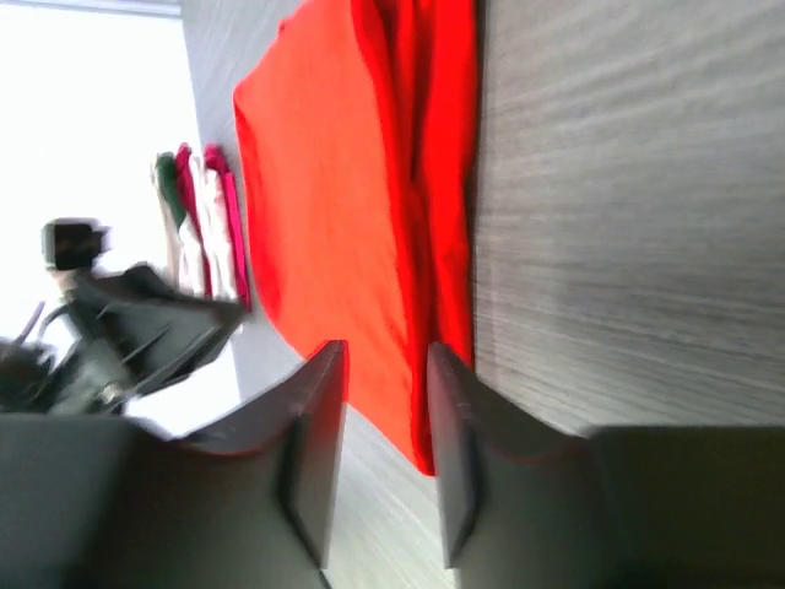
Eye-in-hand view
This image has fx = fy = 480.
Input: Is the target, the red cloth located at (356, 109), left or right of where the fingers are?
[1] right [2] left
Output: 2
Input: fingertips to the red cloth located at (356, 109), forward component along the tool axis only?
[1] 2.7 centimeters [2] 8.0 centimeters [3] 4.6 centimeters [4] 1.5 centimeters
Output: 2
